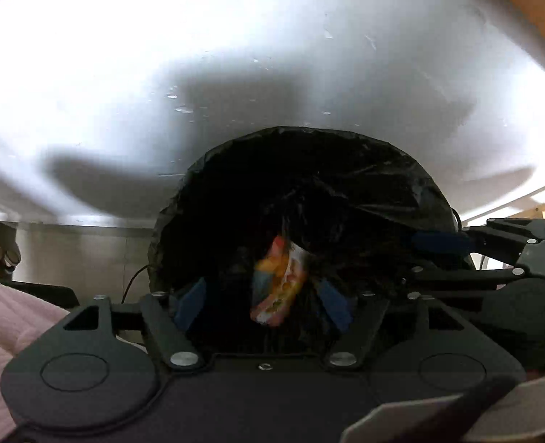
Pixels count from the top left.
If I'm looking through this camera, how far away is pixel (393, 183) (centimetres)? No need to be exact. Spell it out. twenty-four centimetres
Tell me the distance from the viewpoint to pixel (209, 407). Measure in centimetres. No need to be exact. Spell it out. four centimetres
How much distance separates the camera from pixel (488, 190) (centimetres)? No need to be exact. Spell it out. thirty-four centimetres
